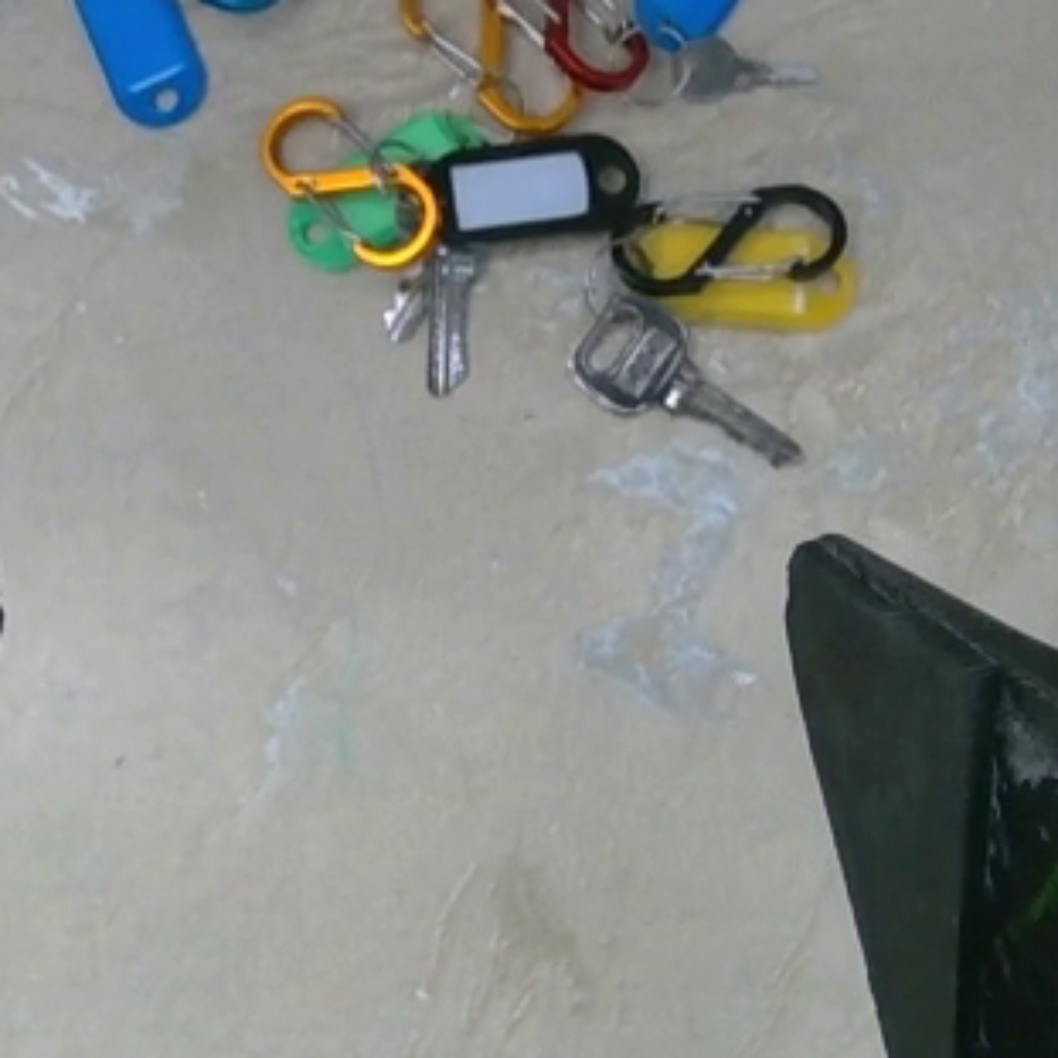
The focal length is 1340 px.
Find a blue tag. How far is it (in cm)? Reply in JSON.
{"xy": [141, 25], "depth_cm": 31.6}
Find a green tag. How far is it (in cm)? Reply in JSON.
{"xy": [433, 134], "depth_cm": 30.4}
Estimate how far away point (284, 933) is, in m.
0.284
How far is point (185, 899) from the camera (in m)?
0.287
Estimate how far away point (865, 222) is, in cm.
29.6
